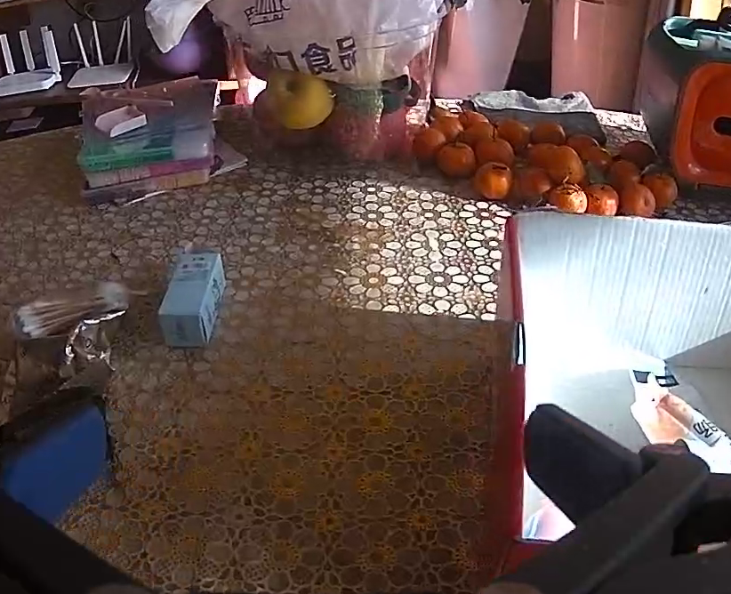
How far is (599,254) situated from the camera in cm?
36.9

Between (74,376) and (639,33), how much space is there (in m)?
1.577

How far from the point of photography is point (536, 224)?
0.362 metres

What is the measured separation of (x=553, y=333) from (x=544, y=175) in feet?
0.683

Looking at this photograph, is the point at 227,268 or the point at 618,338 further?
the point at 227,268

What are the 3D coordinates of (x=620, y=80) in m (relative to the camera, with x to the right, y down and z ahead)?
(0.679, -0.557, 1.592)

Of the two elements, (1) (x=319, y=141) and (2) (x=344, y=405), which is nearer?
(2) (x=344, y=405)

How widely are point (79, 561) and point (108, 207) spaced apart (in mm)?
588

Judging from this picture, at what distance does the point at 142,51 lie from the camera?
72.24 inches

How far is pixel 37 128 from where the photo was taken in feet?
6.253

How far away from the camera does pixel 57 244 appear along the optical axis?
1.794ft

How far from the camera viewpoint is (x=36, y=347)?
0.391 m

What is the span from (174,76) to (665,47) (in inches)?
59.72

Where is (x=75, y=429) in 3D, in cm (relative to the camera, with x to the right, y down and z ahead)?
(-5.2, 2.5, 11.1)

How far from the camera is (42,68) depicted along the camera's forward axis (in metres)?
1.855

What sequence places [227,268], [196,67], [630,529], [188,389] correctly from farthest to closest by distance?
[196,67], [227,268], [188,389], [630,529]

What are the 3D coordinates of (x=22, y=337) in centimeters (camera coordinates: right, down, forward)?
(-22.9, 3.0, 40.4)

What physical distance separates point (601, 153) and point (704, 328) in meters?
0.260

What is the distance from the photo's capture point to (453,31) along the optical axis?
163.0cm

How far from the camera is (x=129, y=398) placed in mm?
404

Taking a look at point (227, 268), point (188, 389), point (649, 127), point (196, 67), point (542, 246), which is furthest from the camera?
point (196, 67)

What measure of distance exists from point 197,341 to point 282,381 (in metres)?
0.068

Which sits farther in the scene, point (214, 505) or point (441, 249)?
point (441, 249)
